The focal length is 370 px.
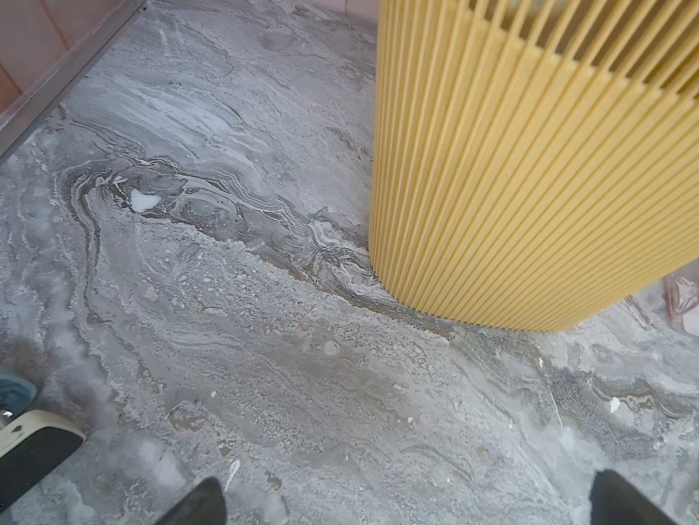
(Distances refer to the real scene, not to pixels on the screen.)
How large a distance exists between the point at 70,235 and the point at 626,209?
0.345 metres

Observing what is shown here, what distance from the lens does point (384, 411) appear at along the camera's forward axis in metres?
0.244

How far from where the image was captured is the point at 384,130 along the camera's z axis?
0.614 ft

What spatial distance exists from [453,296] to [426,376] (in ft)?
0.190

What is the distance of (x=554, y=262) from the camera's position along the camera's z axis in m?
0.182

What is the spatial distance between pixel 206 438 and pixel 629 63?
0.261 meters

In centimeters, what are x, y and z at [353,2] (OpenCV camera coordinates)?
(1.0, -29.9, 48.1)

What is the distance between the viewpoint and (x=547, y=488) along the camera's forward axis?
0.222 m

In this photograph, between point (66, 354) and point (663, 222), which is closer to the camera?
point (663, 222)

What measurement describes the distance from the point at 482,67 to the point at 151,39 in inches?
15.66

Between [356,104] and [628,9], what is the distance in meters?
0.318

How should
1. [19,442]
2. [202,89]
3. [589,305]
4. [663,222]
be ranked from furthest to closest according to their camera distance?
[202,89] > [589,305] > [19,442] > [663,222]

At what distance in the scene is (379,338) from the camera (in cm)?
26.8

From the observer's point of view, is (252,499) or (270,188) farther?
(270,188)

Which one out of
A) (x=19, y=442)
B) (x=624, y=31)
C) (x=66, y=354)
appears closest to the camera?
(x=624, y=31)

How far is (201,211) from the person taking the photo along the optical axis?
31.3 cm

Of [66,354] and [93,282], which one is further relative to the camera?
[93,282]

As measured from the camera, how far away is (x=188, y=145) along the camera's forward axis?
345 mm

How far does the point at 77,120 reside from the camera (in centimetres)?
35.1

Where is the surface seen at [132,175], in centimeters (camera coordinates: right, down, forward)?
(-16.4, -6.2, 32.6)

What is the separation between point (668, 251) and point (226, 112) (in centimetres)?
35.6

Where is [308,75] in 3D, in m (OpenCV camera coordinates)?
(-0.038, -0.177, 0.402)

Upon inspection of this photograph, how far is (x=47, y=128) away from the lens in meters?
0.345
